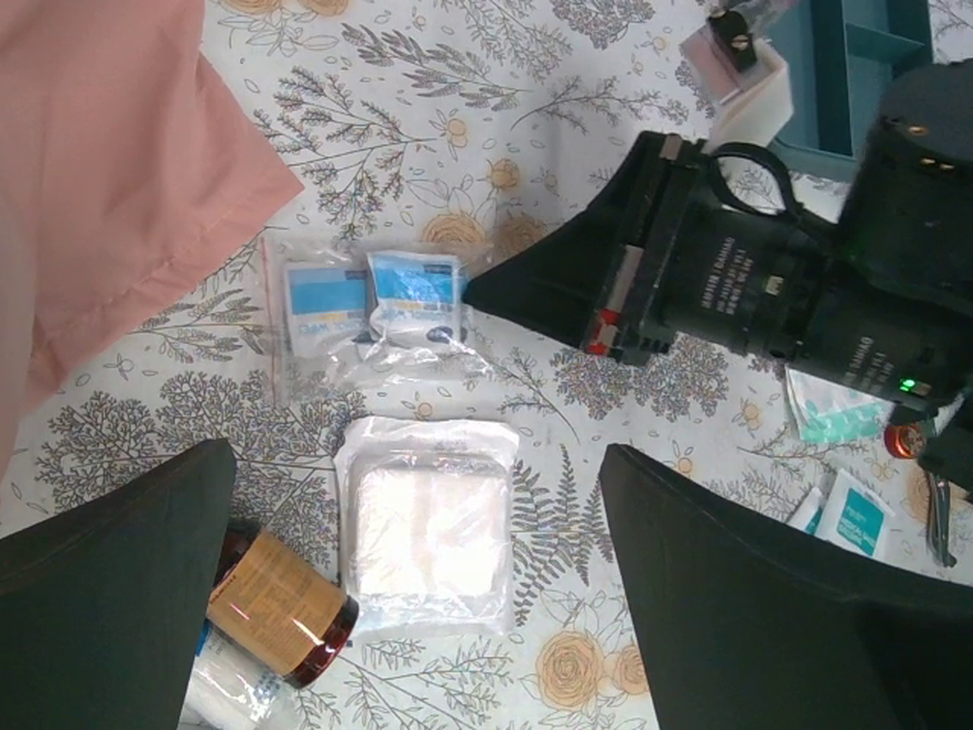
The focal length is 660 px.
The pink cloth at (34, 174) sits 28 centimeters from the camera.
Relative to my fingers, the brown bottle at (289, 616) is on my left.
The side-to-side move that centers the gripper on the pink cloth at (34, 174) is 17 centimeters to the left.
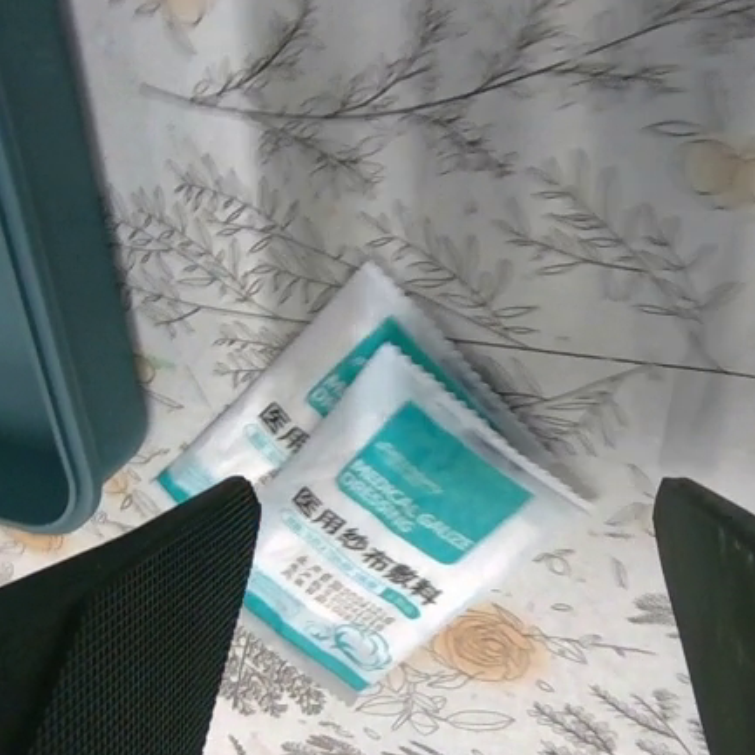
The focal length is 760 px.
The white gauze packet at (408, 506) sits 18 centimeters from the camera.
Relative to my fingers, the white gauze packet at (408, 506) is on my left.
